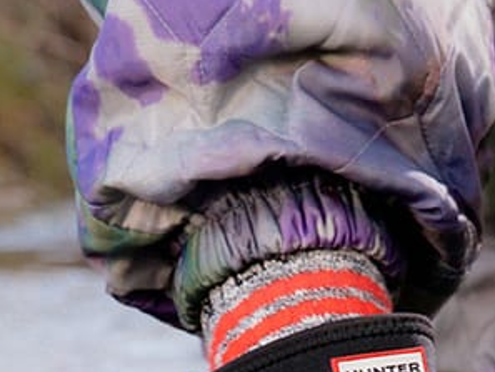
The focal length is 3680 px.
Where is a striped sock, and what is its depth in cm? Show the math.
Pixel: (289, 297)
Edges: (204, 326), (380, 271)
Size in the image = √((380 − 204)² + (326 − 271)²) = 184 px
Actual size ≈ 6.5 cm
Depth = focal length × actual size / size in the image = 3680 × 6.5 / 184 = 130.0 cm
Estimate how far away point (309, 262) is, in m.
1.268
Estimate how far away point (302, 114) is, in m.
1.240
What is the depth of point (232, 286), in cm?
127.6
